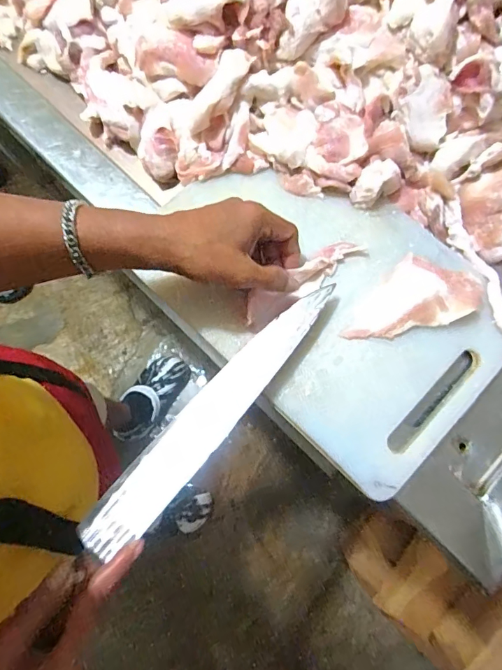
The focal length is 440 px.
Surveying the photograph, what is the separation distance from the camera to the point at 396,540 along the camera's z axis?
900mm

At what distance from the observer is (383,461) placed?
14.72 inches

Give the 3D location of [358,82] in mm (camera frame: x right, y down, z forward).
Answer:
(104, -245, 425)

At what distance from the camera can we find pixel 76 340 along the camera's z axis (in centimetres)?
123.2

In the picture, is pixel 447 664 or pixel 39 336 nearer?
pixel 447 664

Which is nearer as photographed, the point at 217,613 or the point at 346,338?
the point at 346,338

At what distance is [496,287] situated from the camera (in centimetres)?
42.1

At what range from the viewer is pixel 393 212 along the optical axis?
0.448 m

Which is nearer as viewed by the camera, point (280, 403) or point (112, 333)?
point (280, 403)

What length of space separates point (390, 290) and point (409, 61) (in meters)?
0.223

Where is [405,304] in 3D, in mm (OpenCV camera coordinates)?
(143, -28, 405)

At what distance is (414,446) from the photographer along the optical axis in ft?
1.243

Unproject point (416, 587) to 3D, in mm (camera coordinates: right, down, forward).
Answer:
(310, 474, 822)

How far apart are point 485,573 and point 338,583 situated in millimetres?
773

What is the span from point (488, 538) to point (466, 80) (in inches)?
16.02

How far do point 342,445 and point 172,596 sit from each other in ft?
2.818

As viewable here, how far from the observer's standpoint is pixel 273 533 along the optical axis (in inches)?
43.08

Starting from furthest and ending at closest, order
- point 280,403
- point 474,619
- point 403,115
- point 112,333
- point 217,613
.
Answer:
point 112,333
point 217,613
point 474,619
point 403,115
point 280,403

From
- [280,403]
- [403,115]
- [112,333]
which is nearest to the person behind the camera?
[280,403]

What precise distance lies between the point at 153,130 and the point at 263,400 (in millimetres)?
595

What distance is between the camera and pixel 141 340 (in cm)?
121.2

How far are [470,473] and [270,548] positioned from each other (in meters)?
0.818

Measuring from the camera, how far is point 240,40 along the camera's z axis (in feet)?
1.322
